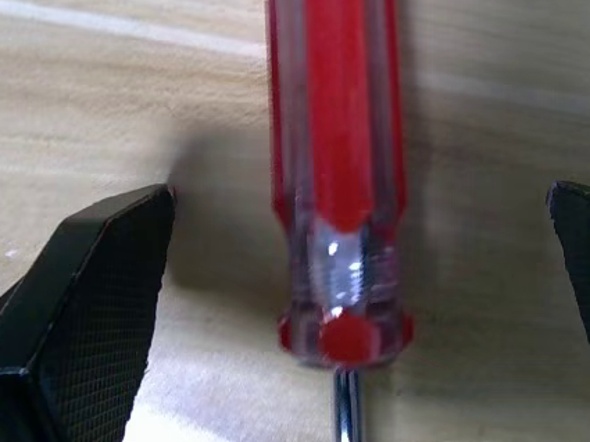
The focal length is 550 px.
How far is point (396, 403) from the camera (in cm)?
10.1
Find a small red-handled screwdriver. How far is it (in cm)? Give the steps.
Location: (336, 124)
Edge pixels: (273, 176), (403, 170)
Size in pixels = sqrt((403 - 273)^2 + (176 - 170)^2) = 130 px
Real size: about 2.3 cm
Depth = focal length * real size / size in pixels = 550 * 2.3 / 130 = 9.7 cm
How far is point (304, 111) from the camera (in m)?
0.095
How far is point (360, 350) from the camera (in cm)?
8.8
